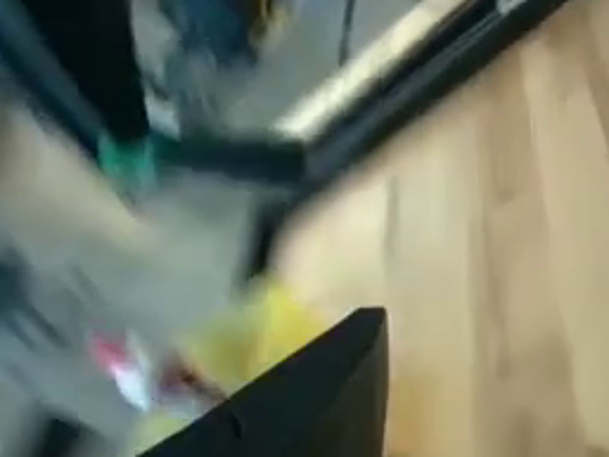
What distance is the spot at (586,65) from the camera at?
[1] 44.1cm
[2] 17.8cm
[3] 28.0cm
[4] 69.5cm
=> 1
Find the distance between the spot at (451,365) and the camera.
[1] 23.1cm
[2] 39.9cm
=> 2
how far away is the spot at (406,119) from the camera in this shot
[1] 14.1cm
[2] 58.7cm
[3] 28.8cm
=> 2
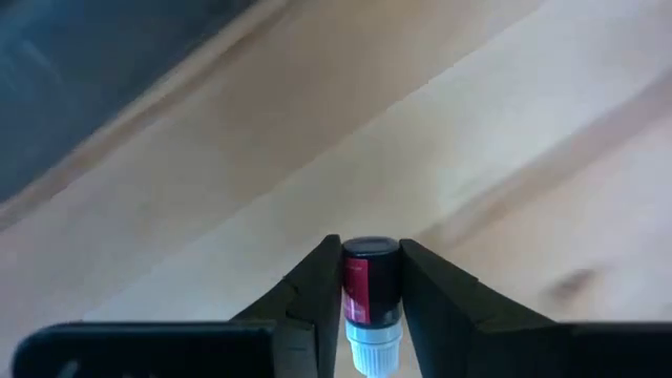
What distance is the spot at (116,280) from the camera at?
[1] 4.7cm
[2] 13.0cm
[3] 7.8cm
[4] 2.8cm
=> 2
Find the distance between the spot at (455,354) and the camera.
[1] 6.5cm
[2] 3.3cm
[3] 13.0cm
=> 1
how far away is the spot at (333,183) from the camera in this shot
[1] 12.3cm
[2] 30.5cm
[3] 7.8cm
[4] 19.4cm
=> 1
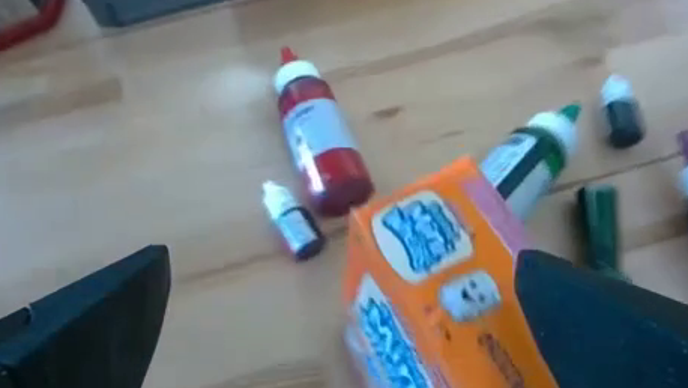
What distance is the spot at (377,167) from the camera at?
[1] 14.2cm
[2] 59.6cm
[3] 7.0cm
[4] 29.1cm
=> 4
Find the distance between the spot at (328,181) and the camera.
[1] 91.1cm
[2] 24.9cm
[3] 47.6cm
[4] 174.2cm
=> 2
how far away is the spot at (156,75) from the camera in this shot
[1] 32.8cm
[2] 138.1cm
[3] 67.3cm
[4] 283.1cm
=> 1
